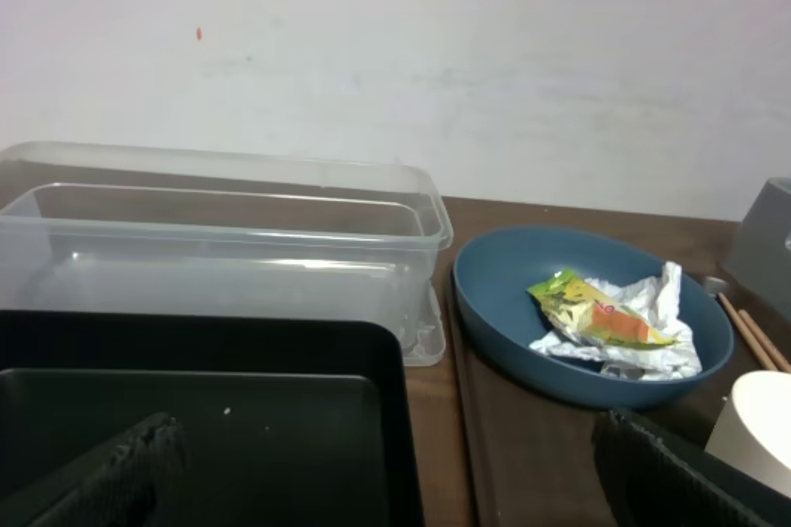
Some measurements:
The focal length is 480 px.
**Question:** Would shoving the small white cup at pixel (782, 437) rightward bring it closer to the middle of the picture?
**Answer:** no

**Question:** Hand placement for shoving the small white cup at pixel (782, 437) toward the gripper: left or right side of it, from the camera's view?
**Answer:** right

